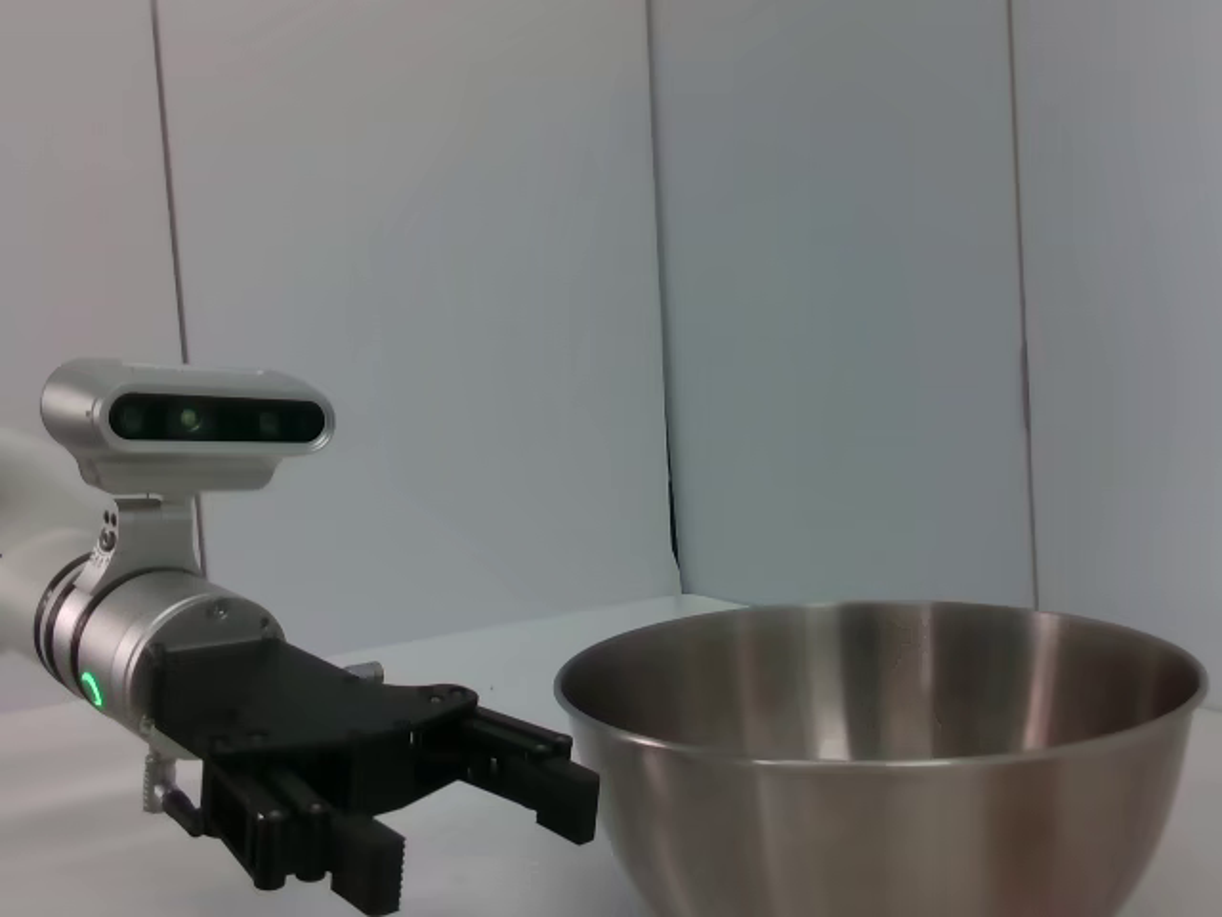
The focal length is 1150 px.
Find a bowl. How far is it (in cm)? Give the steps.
Location: (890, 782)
Endpoints: (585, 759), (1182, 759)
Size in pixels = 1182 − 585 = 597 px
True size ≈ 18.3 cm
Depth = focal length × true size / size in pixels = 1150 × 18.3 / 597 = 35.3 cm
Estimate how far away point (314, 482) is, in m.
0.91
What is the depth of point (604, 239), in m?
1.02
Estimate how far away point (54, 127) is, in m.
0.81
